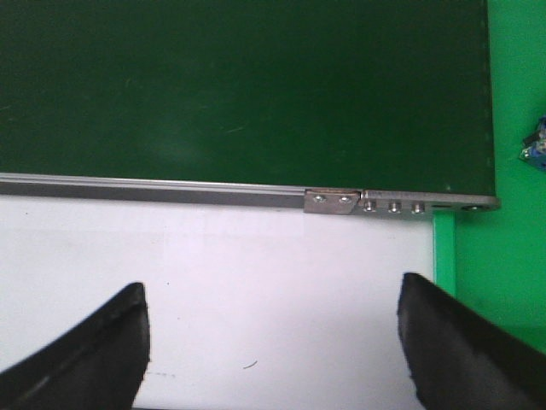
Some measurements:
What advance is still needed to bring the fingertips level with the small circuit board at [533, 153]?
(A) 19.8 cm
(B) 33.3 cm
A
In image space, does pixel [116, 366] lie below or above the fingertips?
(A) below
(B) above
A
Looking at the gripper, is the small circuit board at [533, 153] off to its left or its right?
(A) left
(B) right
B
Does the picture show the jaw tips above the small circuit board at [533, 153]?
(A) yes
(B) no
B
